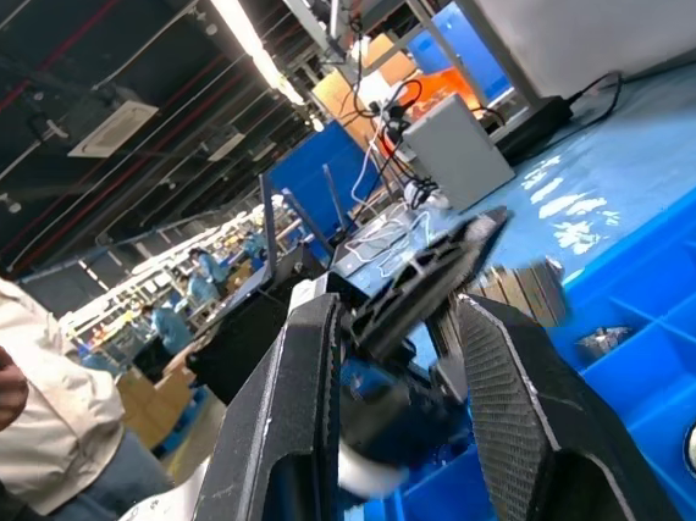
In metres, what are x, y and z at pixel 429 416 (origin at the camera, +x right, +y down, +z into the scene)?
(0.031, 0.059, 0.180)

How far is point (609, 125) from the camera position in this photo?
711 mm

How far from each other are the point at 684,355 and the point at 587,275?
7.2 cm

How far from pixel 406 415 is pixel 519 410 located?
0.347 ft

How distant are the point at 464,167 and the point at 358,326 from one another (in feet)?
2.318

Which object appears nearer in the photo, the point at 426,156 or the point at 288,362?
the point at 288,362

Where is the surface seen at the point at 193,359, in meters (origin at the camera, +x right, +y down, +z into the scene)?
(-0.338, 0.217, 1.045)

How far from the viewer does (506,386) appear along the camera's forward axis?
2.95 inches

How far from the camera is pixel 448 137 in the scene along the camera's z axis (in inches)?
32.08

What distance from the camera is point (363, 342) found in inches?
6.63

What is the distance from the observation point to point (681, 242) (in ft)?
0.932

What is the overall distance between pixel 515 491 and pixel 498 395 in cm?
1.4

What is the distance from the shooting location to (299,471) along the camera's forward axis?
0.196 feet

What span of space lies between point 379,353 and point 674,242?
8.72 inches

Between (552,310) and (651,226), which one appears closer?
(552,310)

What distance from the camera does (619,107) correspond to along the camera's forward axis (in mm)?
749

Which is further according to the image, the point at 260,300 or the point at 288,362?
the point at 260,300

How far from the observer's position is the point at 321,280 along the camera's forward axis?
24.3 cm

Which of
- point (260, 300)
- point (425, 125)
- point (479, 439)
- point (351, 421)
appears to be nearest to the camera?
point (479, 439)

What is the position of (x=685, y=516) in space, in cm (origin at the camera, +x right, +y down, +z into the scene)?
(12.4, 9.4, 17.5)

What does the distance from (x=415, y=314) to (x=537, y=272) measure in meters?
0.051

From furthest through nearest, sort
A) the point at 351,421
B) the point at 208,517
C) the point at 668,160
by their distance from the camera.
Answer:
the point at 668,160 → the point at 351,421 → the point at 208,517

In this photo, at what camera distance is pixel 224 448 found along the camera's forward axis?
0.063 meters
